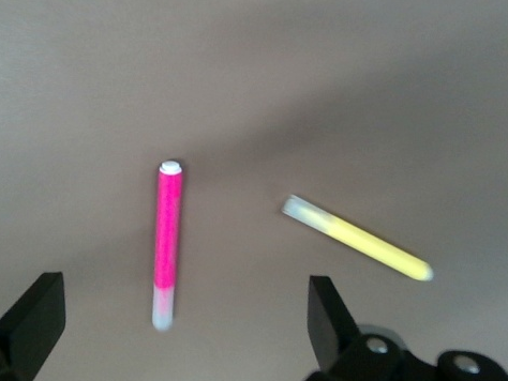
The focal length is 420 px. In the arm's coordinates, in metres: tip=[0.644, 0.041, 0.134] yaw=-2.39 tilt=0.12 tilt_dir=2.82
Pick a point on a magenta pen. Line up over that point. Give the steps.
Magenta pen: pixel (170, 170)
Where the gripper would land: (189, 175)
Error right in the picture ≈ -0.013 m
Error up in the picture ≈ 0.007 m
Picture right, in the arm's axes = (cos(yaw), sin(yaw)) = (cos(-2.39), sin(-2.39)) = (-0.731, -0.683)
Picture up, in the arm's axes = (-sin(yaw), cos(yaw)) = (0.683, -0.731)
Move = error right * picture right + error up * picture up = -0.013 * (-0.731, -0.683) + 0.007 * (0.683, -0.731) = (0.014, 0.004) m
New position = tip + move = (0.644, 0.041) + (0.014, 0.004) = (0.658, 0.045) m
Length of the move = sqrt(0.014^2 + 0.004^2) = 0.015 m
Already lined up (within 0.02 m)? 0.015 < 0.02, so yes
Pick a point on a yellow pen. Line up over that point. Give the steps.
Yellow pen: pixel (326, 223)
Where the gripper would land: (189, 175)
Error right in the picture ≈ 0.100 m
Error up in the picture ≈ -0.038 m
Picture right, in the arm's axes = (cos(yaw), sin(yaw)) = (cos(-2.39), sin(-2.39)) = (-0.731, -0.683)
Picture up, in the arm's axes = (-sin(yaw), cos(yaw)) = (0.683, -0.731)
Move = error right * picture right + error up * picture up = 0.100 * (-0.731, -0.683) + (-0.038) * (0.683, -0.731) = (-0.099, -0.041) m
New position = tip + move = (0.644, 0.041) + (-0.099, -0.041) = (0.545, 0.000) m
Length of the move = sqrt((-0.099)^2 + (-0.041)^2) = 0.107 m
Already lined up (within 0.02 m)? 0.107 >= 0.02, so no
